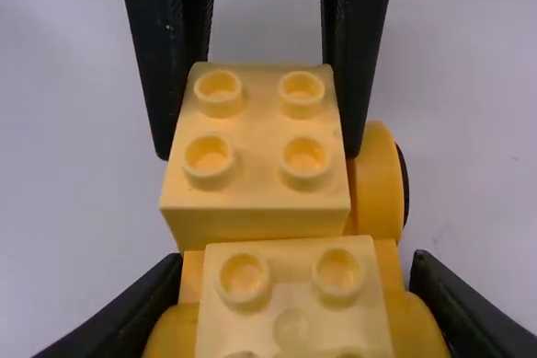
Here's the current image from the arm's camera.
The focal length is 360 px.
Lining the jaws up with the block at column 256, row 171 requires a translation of 0.8 cm to the left and 3.9 cm up.
